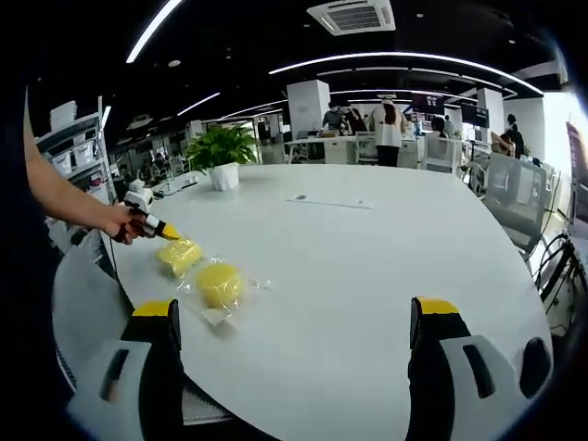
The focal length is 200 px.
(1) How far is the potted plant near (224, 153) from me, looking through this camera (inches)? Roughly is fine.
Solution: 32 inches
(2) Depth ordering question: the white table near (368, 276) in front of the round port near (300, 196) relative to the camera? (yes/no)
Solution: yes
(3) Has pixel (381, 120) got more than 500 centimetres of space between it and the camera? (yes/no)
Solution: no
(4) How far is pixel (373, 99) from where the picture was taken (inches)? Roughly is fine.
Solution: 231 inches
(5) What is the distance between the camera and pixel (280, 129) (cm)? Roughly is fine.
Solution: 604 centimetres
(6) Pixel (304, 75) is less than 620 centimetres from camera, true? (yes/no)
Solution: yes
